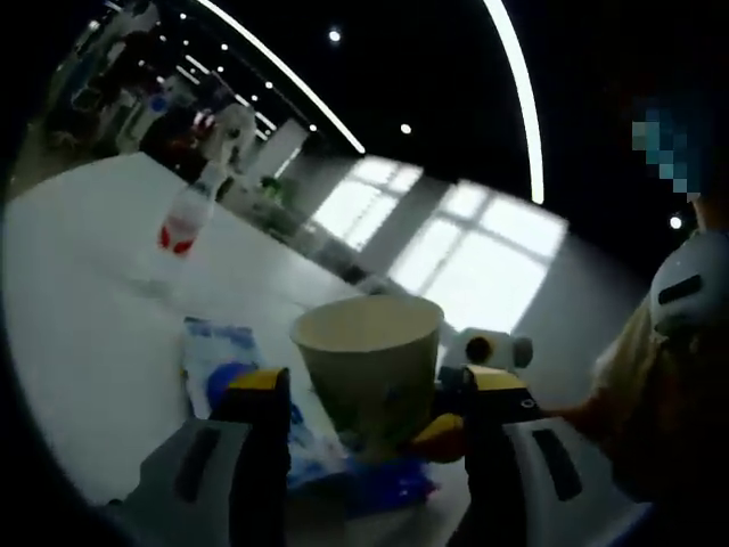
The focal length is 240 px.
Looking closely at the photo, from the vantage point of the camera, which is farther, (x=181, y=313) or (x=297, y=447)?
(x=181, y=313)

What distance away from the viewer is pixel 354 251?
141.75 inches

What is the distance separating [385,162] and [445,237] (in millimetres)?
2087

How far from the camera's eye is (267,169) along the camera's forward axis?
4675 millimetres

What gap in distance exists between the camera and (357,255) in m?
3.537

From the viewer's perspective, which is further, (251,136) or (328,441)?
(251,136)

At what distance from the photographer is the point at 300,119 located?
460.5 centimetres

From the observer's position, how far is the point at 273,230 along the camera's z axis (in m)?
2.680

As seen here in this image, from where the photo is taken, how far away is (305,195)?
16.559ft

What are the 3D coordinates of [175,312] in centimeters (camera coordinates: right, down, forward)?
(-23.9, 5.5, 21.5)

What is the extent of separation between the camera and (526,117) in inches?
51.52

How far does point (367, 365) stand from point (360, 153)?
16.985 ft

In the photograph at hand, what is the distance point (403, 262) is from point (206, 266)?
111.15 inches

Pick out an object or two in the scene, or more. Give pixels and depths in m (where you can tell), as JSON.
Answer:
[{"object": "red label", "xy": [185, 245], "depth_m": 0.214}, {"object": "white table", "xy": [91, 331]}]

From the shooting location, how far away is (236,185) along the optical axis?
248.5cm

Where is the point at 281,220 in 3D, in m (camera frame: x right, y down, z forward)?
(-1.214, -0.609, 2.987)

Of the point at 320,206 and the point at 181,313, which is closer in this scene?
the point at 181,313

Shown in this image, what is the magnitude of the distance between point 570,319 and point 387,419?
255.2 centimetres
